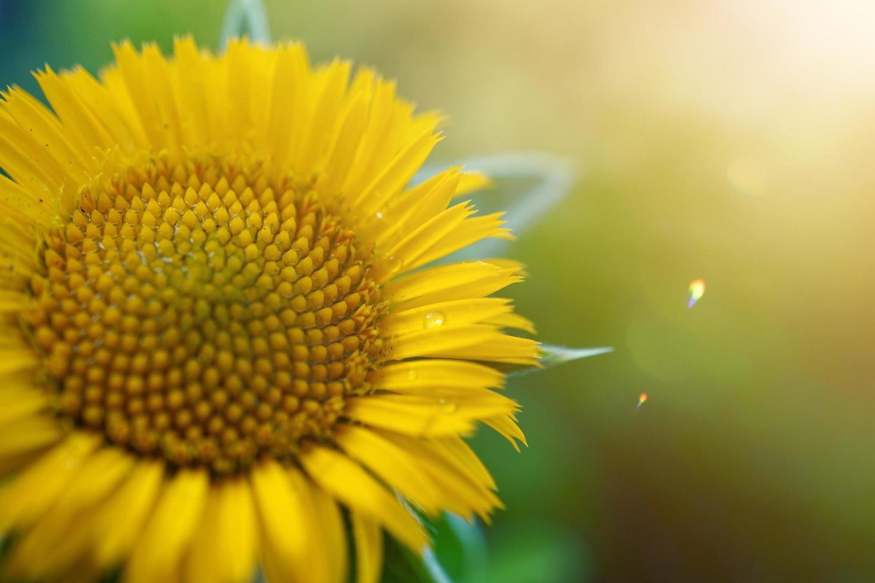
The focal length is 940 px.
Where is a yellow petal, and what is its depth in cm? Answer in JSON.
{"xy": [361, 493], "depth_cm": 5.2}
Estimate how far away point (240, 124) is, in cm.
7.1
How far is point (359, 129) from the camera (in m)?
0.070
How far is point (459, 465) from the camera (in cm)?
5.5
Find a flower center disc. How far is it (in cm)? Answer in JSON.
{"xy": [204, 314], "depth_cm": 5.8}
